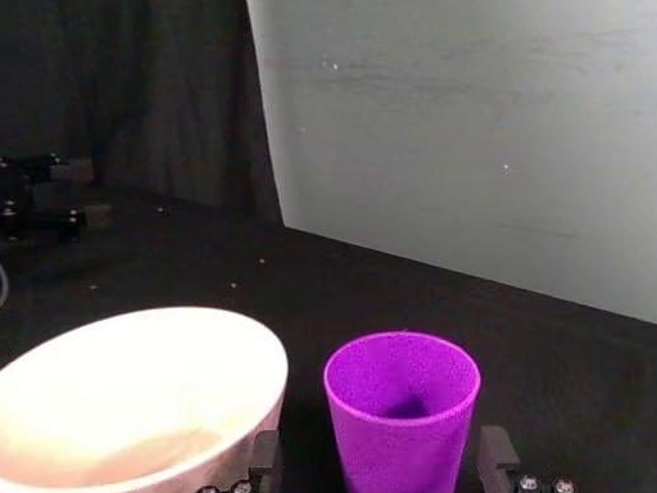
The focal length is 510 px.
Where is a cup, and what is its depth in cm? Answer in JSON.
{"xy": [402, 389], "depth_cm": 24.7}
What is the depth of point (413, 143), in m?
0.831
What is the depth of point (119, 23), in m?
0.836
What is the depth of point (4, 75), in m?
0.763
